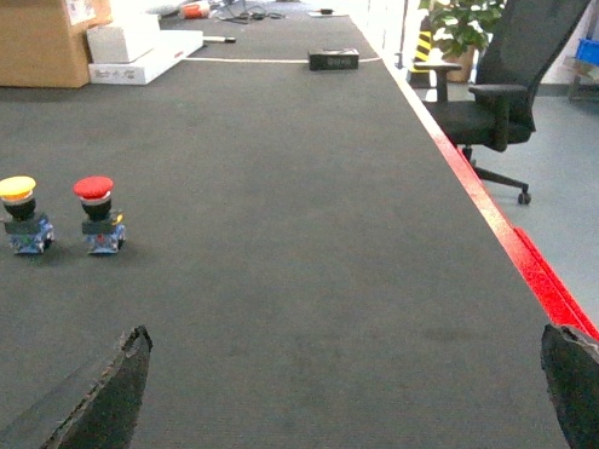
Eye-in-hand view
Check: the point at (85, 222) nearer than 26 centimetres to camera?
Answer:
no
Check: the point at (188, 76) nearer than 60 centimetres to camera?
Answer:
no
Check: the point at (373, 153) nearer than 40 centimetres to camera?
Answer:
no
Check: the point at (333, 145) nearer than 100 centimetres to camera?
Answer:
yes
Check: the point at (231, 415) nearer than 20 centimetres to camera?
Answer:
no
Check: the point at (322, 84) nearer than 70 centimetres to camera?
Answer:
no
